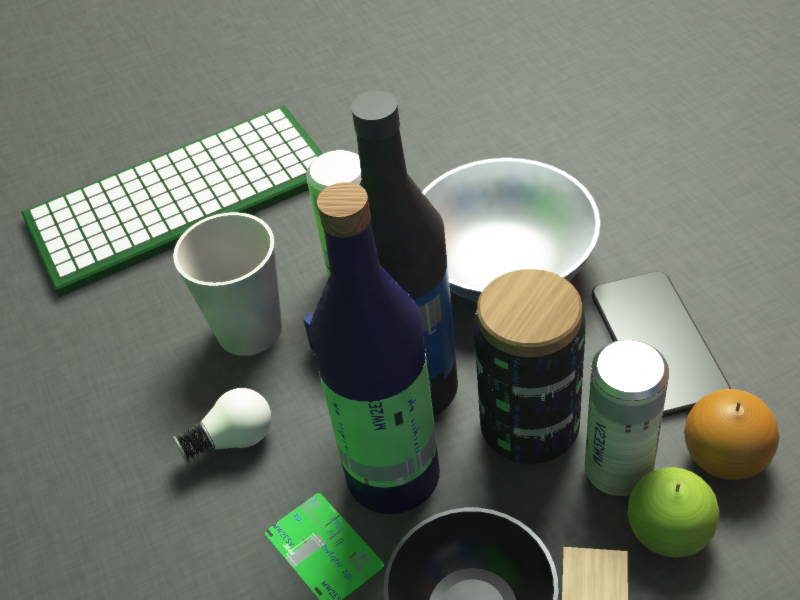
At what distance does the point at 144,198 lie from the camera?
1066 mm

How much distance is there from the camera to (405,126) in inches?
44.48

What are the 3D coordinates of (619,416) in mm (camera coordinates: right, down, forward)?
(153, 81, 727)

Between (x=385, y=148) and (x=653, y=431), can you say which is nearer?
(x=385, y=148)

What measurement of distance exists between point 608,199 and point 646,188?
40mm

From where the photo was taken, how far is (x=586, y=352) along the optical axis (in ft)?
2.968

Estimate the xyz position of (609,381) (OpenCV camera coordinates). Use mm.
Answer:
(144, 56, 718)

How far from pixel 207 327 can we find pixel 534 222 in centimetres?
32.3

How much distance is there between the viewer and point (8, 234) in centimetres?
107.5

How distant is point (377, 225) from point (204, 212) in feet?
1.228

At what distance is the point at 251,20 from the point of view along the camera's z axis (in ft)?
4.244

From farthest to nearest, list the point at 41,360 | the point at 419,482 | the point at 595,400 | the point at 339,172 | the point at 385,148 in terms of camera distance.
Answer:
the point at 41,360, the point at 339,172, the point at 419,482, the point at 595,400, the point at 385,148

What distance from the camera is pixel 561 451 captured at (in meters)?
0.828

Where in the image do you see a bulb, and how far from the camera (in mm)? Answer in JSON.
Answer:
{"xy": [228, 424], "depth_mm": 840}

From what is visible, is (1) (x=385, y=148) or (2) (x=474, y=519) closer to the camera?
(1) (x=385, y=148)

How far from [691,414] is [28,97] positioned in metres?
0.853

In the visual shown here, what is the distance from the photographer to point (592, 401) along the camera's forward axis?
745mm

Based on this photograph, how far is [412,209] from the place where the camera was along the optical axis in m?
0.723

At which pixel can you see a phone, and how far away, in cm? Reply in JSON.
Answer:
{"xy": [666, 330], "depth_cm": 90.2}
